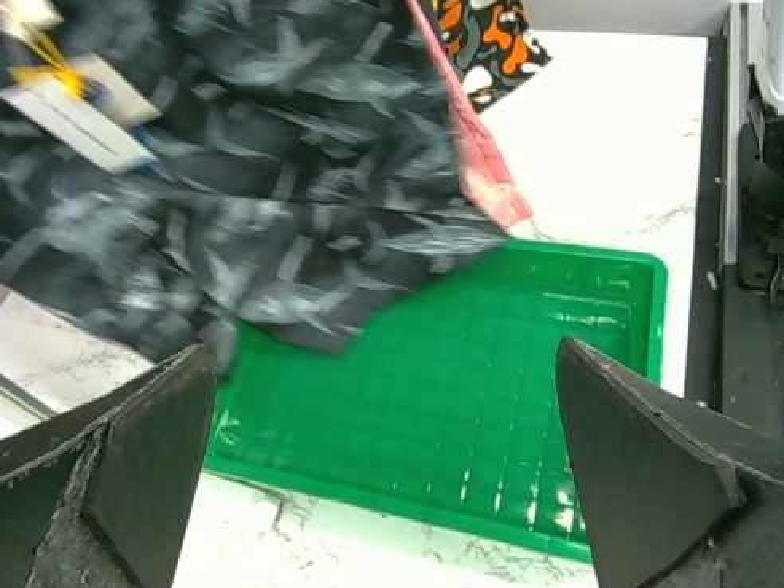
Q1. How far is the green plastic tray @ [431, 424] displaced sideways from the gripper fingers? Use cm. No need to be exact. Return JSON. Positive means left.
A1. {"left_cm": -3}

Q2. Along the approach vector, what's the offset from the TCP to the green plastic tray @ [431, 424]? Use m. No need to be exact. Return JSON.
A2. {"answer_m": 0.16}

